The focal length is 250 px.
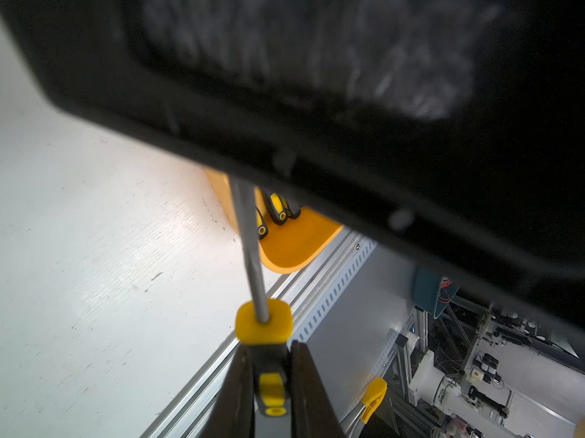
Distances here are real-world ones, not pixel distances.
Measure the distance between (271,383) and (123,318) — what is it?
0.566ft

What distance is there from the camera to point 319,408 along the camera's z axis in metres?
0.064

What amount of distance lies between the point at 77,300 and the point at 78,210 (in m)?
0.063

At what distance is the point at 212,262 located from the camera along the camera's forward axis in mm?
240

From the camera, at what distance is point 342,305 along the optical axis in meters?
0.441

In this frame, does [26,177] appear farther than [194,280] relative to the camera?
No

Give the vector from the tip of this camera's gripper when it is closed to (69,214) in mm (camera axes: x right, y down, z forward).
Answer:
(-143, -52, 58)

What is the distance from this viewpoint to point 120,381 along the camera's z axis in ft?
0.673

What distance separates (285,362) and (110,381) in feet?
0.682

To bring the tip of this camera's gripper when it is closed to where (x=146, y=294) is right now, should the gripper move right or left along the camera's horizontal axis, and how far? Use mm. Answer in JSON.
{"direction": "left", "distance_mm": 119}

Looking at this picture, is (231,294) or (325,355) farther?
(325,355)

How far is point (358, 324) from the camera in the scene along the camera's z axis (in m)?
0.510

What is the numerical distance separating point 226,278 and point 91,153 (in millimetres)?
156

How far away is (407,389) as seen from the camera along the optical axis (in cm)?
87.4

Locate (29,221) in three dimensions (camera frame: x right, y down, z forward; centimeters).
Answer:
(-16.3, 0.2, 14.2)

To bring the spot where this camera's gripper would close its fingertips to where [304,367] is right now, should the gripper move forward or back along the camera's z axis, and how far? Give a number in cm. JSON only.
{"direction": "back", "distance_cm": 1.7}

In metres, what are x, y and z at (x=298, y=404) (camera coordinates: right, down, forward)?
(0.001, 0.046, 0.066)

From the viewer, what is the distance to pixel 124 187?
172 mm

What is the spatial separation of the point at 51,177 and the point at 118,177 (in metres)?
0.036

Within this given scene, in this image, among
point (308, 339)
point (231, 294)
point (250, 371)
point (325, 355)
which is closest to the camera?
point (250, 371)

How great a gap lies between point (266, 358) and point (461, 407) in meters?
1.067

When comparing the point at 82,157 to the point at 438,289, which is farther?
the point at 438,289

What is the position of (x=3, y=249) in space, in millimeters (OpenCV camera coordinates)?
(-174, 17, 136)

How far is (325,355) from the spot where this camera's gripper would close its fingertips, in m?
0.397

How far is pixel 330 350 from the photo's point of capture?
17.86 inches

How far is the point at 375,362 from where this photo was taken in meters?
0.637

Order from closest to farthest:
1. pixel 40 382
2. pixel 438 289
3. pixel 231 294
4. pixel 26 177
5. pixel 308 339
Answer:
pixel 26 177 < pixel 40 382 < pixel 231 294 < pixel 308 339 < pixel 438 289
